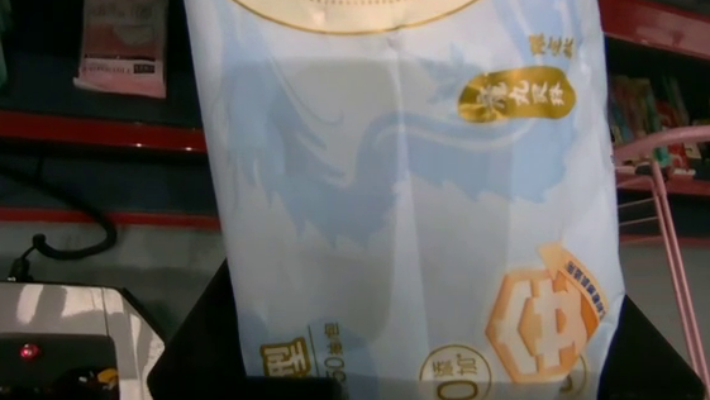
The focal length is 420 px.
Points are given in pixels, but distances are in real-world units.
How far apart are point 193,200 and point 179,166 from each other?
91 millimetres

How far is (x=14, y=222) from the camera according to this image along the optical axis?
0.97 m

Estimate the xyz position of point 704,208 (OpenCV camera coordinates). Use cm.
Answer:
(127.9, 3.0, 146.6)

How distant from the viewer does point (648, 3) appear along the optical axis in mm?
400

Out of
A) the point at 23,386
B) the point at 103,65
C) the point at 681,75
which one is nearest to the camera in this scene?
the point at 103,65

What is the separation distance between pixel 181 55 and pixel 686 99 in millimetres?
1187

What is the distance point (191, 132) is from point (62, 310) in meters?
0.49

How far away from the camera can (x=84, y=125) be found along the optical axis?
0.62 meters

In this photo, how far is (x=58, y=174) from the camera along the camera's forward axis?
95.0 cm

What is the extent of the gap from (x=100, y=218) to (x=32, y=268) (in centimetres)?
19.4

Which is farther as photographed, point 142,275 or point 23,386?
point 142,275

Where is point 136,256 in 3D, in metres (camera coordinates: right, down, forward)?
(-0.541, 0.140, 1.028)

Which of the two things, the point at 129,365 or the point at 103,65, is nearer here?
the point at 103,65

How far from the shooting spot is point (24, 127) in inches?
24.12

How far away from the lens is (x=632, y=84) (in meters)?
0.94

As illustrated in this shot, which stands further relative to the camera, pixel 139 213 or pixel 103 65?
pixel 139 213

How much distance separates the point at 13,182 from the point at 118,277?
0.30m

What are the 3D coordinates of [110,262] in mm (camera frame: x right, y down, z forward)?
(-593, 153, 1011)

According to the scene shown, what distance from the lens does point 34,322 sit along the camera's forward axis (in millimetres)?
811

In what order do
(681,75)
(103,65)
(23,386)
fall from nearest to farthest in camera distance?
1. (103,65)
2. (23,386)
3. (681,75)

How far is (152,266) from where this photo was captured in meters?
1.03

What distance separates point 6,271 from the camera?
95.6 cm

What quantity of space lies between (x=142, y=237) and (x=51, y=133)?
46.2 centimetres
